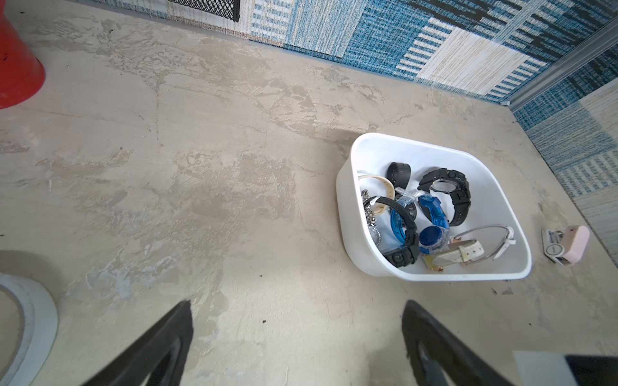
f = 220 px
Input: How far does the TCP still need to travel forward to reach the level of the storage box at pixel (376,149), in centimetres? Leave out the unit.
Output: 21.8
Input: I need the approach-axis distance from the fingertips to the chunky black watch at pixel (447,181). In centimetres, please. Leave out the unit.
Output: 22.5
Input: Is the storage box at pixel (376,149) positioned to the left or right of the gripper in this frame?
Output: right
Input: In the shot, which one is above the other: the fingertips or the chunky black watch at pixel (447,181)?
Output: the chunky black watch at pixel (447,181)
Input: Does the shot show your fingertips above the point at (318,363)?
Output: yes
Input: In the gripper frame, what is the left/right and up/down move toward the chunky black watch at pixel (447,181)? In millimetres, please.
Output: right 220, down 49
